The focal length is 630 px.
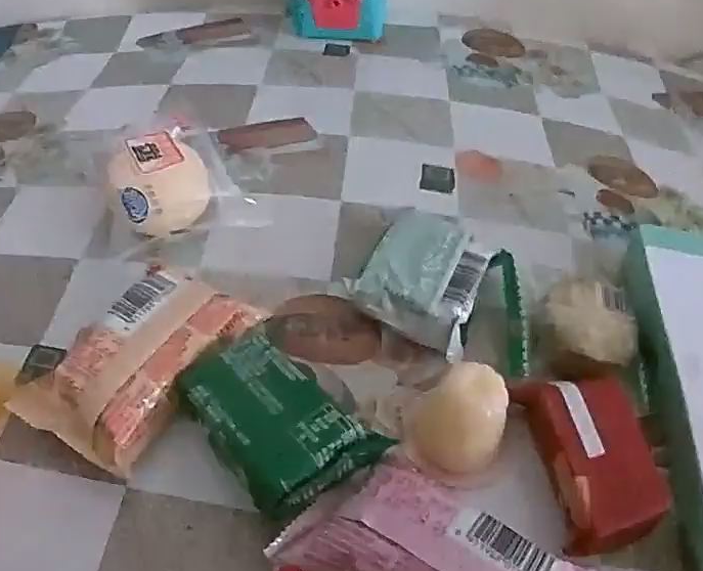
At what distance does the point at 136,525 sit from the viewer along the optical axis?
0.726 feet

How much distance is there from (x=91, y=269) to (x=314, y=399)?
0.501ft

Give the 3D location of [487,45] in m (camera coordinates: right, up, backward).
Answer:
(0.125, 0.205, -0.504)

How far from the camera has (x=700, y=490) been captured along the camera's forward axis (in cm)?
22.2

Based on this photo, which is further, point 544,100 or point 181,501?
point 544,100

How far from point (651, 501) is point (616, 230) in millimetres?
185

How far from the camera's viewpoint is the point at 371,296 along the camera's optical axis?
281mm

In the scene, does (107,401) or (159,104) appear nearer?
(107,401)

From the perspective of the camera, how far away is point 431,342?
0.918ft

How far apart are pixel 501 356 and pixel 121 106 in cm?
31.0

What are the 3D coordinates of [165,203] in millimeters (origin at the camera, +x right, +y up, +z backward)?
(-88, 42, -298)

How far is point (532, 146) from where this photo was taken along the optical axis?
1.332 feet

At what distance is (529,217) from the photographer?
1.171 feet

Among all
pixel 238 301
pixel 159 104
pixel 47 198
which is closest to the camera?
pixel 238 301

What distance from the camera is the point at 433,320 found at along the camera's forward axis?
0.273m

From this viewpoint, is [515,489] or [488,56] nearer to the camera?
[515,489]

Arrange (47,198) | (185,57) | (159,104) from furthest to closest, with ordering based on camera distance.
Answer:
(185,57)
(159,104)
(47,198)

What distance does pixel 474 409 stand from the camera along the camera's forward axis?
0.754 feet

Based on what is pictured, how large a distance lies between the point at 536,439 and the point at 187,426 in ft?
0.491

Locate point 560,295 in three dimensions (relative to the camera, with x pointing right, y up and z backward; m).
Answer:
(0.099, 0.000, -0.287)

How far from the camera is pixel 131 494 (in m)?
0.230

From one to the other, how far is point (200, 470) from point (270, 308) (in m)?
0.089

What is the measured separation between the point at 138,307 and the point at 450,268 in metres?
0.139
